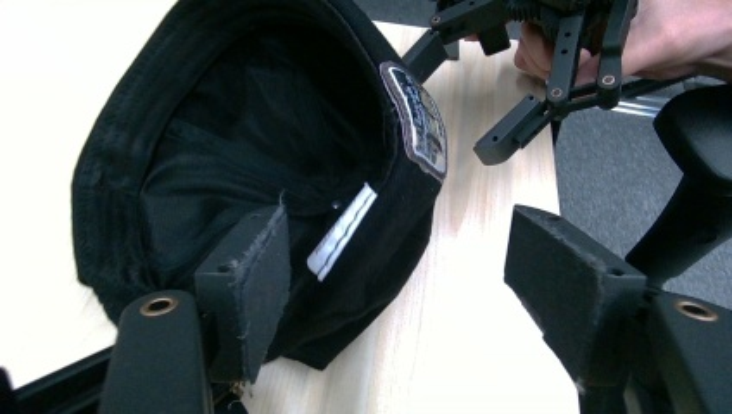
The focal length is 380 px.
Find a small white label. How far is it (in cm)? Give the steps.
Location: (342, 232)
Edges: (313, 273), (369, 187)
Apparent size = sqrt((369 - 313)**2 + (273 - 187)**2) = 103 px
Physical size ~ 3.4 cm
Depth = focal length * physical size / apparent size = 380 * 3.4 / 103 = 12.5 cm
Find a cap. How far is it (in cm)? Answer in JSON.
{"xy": [249, 164], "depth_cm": 23.9}
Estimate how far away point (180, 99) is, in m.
0.23
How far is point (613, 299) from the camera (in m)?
0.07
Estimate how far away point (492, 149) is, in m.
0.20
